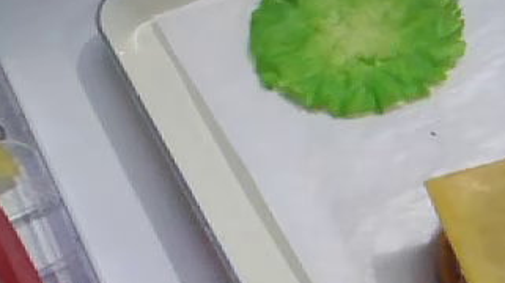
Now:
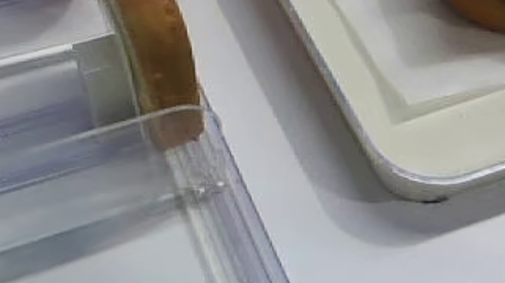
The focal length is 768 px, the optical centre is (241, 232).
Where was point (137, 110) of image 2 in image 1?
out of view
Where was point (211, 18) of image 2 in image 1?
out of view
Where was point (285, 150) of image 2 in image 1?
out of view
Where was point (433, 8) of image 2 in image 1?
out of view
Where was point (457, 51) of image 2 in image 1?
out of view
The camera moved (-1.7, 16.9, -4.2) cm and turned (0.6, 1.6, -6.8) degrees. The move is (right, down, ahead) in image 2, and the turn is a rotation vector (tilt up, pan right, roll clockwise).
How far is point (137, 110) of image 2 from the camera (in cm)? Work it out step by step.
Same point in image 1: out of view, so can't triangulate
Estimated depth ≈ 31.6 cm
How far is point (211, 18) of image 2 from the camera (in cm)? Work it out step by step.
Same point in image 1: out of view, so can't triangulate
Estimated depth ≈ 38.0 cm
